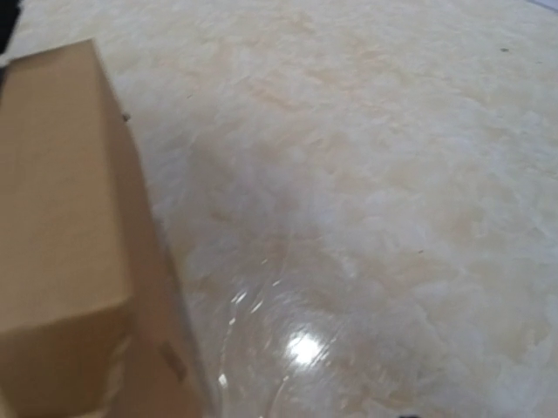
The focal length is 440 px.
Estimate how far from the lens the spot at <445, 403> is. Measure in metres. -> Approx. 0.247 m.
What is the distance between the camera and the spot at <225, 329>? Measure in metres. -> Approx. 0.288 m.
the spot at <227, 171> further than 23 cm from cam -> Yep.
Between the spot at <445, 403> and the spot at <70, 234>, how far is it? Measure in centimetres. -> Approx. 23.2 cm.
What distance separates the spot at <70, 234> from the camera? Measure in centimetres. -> Approx. 13.3 cm.
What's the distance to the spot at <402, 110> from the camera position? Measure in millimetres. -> Approx. 383 mm.
